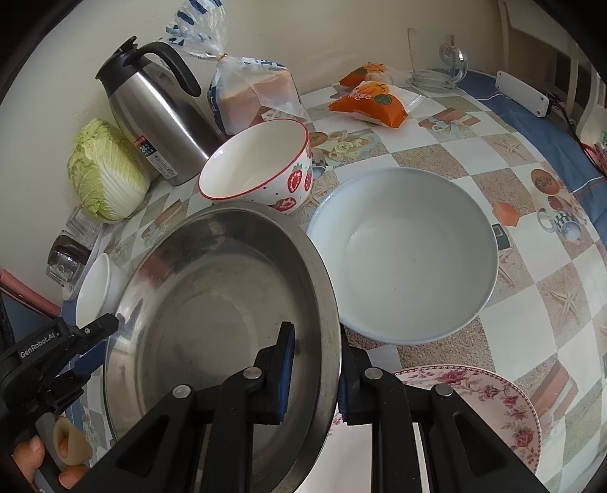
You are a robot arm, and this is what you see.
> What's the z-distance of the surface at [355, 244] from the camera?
~15.7 cm
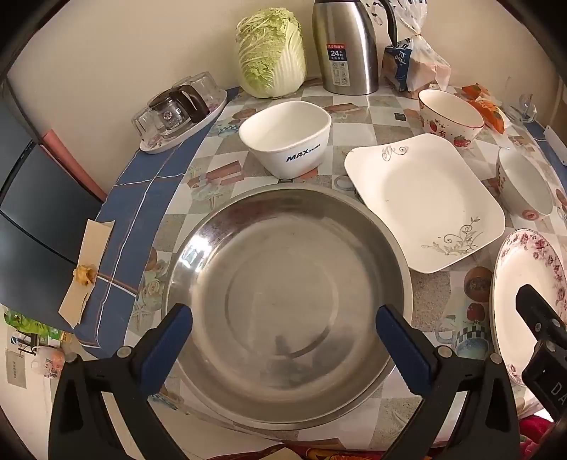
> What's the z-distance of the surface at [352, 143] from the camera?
~28.0 cm
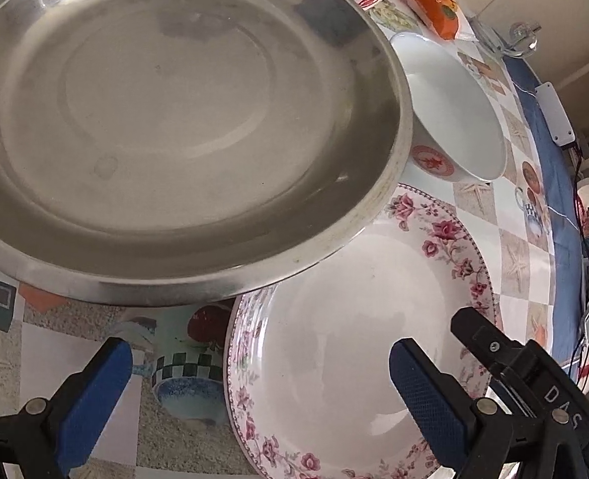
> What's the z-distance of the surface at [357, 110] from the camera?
~14.8 cm
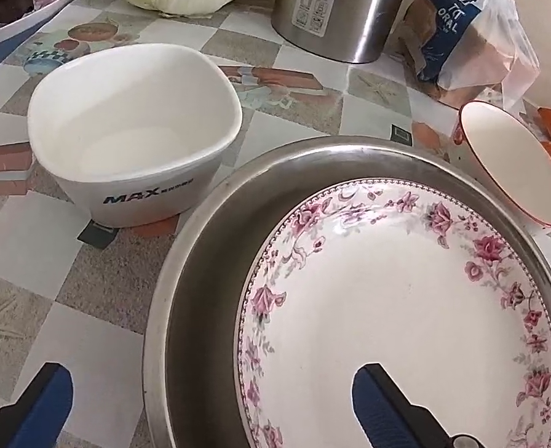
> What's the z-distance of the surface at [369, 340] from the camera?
~16.8 cm
